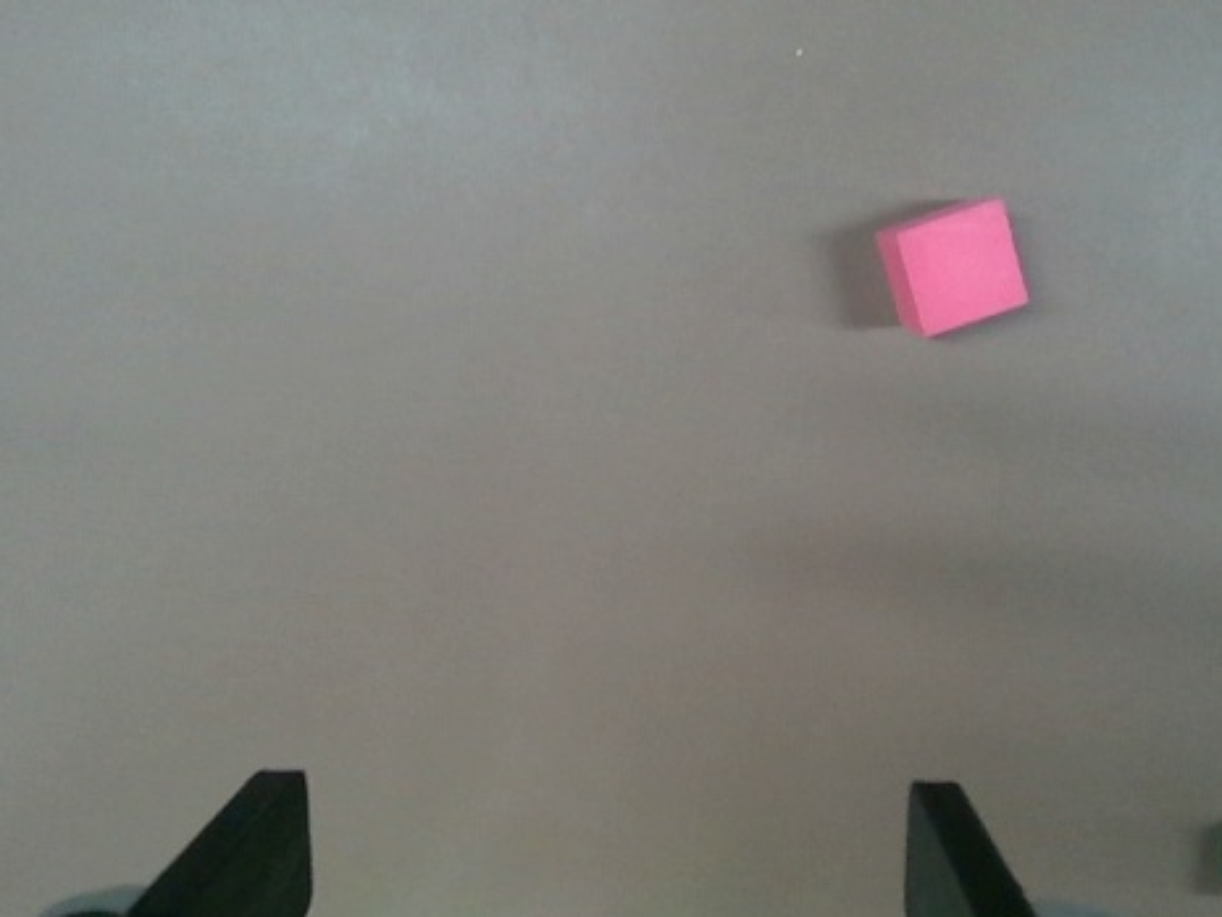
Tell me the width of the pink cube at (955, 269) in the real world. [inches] 2.7 inches, roughly.
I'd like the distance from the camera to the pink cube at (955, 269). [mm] 551 millimetres, roughly.
